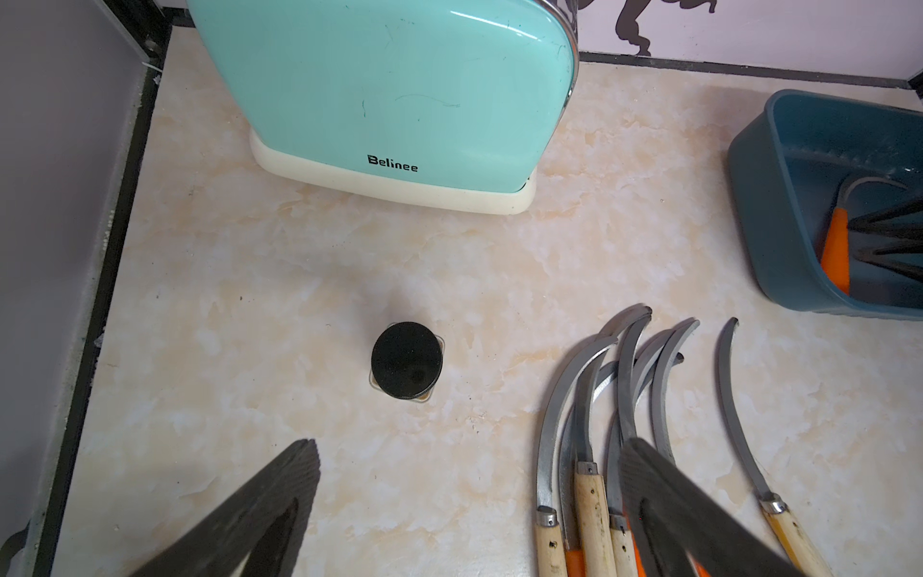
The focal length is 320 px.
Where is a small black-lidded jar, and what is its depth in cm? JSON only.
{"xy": [405, 360], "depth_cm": 19.0}
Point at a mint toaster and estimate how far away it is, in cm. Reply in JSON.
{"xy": [390, 89], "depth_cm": 20.7}
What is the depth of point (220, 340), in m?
0.27
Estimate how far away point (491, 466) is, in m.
0.28
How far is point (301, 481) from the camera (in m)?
0.09
